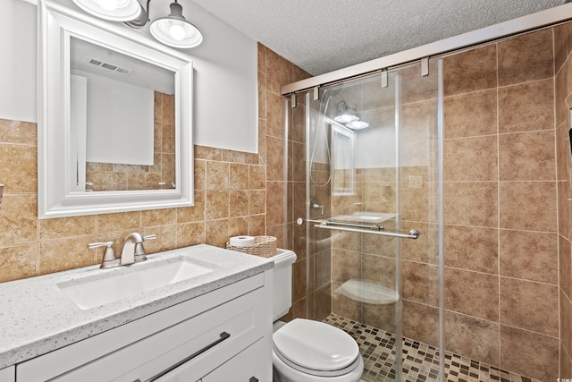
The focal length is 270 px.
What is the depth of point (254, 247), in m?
1.609
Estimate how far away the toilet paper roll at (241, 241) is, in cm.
160.7
